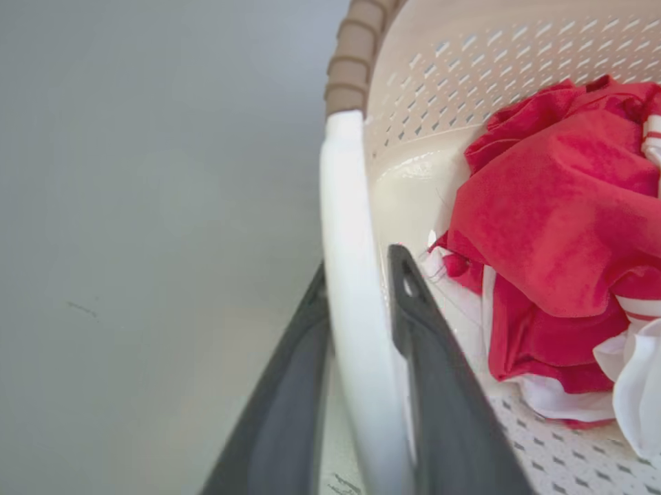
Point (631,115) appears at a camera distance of 0.169m.
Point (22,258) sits 0.274m from the camera.
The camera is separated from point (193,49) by 0.258m.
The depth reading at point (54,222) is 0.270m.
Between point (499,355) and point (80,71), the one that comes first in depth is point (499,355).
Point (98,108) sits 0.270m from the camera.
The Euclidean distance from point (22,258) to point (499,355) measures 0.353m.
